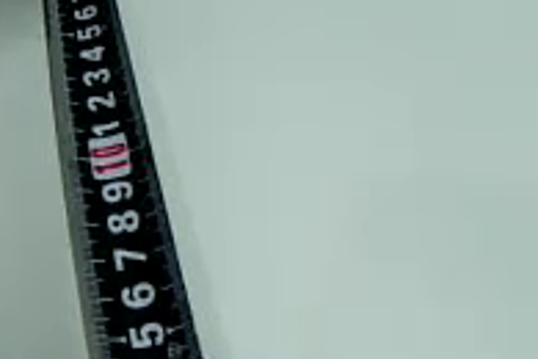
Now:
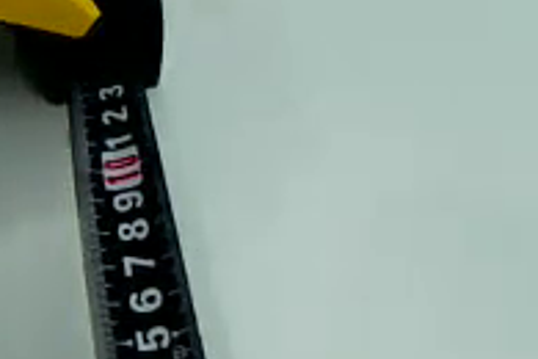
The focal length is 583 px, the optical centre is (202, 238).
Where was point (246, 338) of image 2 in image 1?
[186, 136]
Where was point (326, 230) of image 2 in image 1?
[258, 57]
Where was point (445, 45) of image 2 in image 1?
out of view
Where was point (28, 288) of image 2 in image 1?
[1, 109]
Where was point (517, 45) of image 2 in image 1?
out of view
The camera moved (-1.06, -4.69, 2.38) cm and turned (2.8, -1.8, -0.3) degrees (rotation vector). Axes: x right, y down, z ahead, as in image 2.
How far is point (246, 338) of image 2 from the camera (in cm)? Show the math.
Same point in image 1: (186, 136)
Lens distortion: small
Corrected for the turn = (186, 136) rotated by (-2.8, 1.8, 0.3) degrees = (205, 165)
Disparity in y = 165 - 338 = -173 px
Pixels from centre = 165 - 238 = -73 px
Depth = (focal length × move down - pixels from centre × move ahead) / disparity = (583 × (-4.69) - (-73) × 2.38) / (-173) = (-2734.27 - (-173.74)) / (-173) = -2560.53 / (-173) = 14.8 cm
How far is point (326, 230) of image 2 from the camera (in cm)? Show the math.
Same point in image 1: (258, 57)
Lens distortion: too large to triangulate
Depth ≈ 15.8 cm
